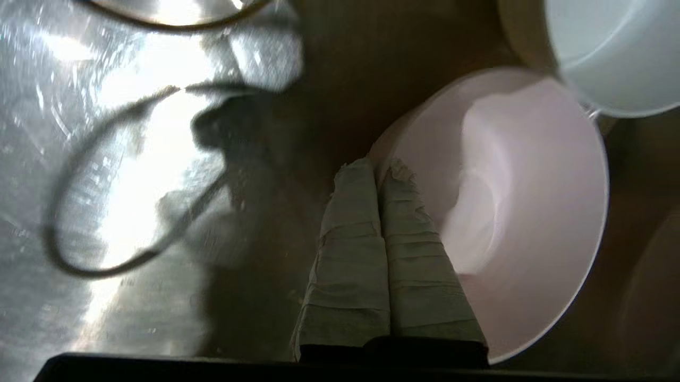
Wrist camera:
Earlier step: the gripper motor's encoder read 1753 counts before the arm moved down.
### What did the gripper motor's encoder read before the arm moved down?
It read 1753 counts.

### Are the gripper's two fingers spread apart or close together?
Close together

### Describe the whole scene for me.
A gripper with two fingers wrapped in worn, pale tape reaches over a shiny, scratched metal surface. A pale pink bowl sits beside the fingertips, with part of a white container above it. Bright glare and dark shadows fall across the metal on the left.

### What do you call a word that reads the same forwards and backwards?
A palindrome

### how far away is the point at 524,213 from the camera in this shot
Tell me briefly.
Approximately 20 centimetres.

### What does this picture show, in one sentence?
It is a wrist-camera view of a taped two-finger gripper at the edge of a pinkish bowl on a reflective metal surface.

